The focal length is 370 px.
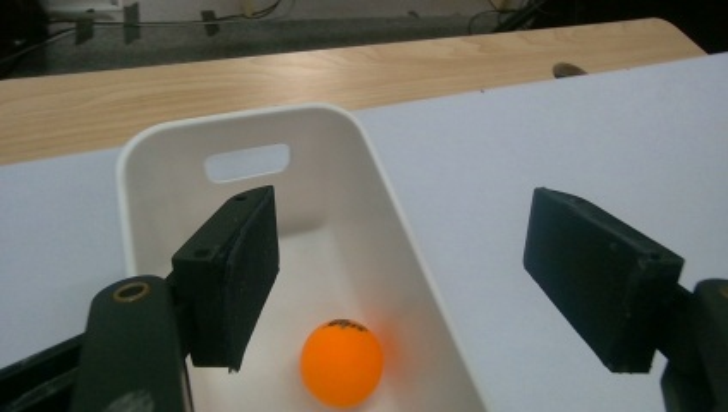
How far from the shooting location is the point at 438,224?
0.883 ft

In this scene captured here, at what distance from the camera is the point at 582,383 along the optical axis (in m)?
0.225

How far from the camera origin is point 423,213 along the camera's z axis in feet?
0.892

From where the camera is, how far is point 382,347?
20.1 centimetres

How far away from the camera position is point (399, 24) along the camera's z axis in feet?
5.546

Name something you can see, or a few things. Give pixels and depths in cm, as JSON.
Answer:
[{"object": "orange ball", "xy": [342, 363], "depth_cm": 18.6}, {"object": "white bin", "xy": [404, 227], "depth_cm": 14.5}]

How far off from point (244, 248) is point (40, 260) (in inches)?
8.36

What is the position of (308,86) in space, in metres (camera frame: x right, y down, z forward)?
(-0.053, -0.112, 0.350)

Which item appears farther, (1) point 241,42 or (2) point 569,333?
(1) point 241,42

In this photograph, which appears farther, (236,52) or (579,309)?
(236,52)

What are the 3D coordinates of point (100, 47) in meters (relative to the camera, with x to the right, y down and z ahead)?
(-0.995, -0.601, 1.393)

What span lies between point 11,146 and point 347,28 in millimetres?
1549

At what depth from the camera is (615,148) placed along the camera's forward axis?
0.342 metres

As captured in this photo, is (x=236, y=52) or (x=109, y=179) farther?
(x=236, y=52)

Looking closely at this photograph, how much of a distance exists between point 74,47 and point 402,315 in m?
1.752

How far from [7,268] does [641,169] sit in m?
0.471

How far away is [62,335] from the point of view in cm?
19.5

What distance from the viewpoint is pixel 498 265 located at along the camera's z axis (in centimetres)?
25.9
